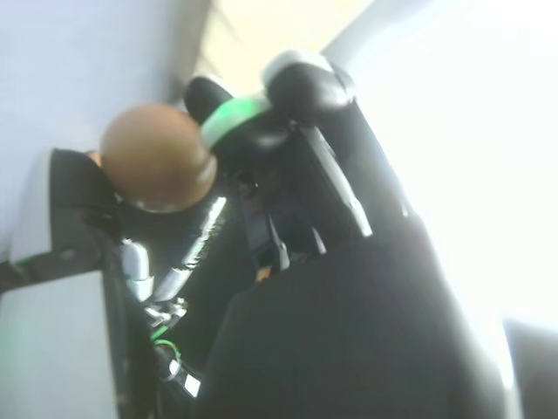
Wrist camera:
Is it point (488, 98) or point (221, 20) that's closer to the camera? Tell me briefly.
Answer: Should be point (221, 20).
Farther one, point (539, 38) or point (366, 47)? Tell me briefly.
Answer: Point (366, 47), by depth.
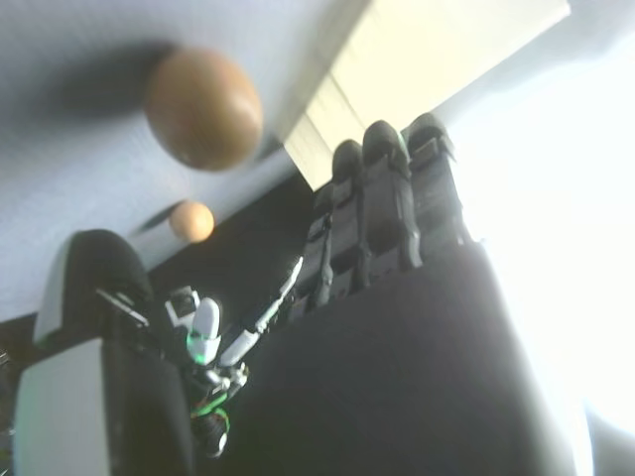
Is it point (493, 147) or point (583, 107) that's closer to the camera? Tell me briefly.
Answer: Should be point (583, 107).
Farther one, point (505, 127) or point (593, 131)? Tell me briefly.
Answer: Point (505, 127), by depth.
